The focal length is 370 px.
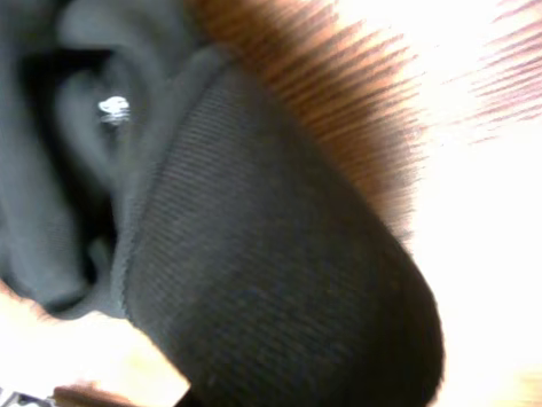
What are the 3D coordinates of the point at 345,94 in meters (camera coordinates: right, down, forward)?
(0.026, -0.038, 0.131)

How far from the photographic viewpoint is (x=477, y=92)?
0.115 m

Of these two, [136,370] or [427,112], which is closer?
[427,112]

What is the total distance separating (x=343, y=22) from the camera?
0.388ft

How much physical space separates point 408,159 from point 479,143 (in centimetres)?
2.2

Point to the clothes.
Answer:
(268, 260)

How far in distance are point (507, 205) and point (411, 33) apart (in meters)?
0.067

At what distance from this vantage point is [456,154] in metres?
0.128

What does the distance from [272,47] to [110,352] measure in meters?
0.372

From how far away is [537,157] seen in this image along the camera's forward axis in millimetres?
118

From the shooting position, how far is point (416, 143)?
0.131 metres

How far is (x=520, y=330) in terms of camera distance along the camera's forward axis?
0.512 feet

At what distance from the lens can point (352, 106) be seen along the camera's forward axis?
133 millimetres

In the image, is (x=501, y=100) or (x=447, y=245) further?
(x=447, y=245)

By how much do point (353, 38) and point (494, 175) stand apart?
0.065 metres

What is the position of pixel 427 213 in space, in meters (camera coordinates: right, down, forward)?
(0.060, 0.004, 0.145)

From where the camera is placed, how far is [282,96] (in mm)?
142

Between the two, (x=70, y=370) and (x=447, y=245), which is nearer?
(x=447, y=245)
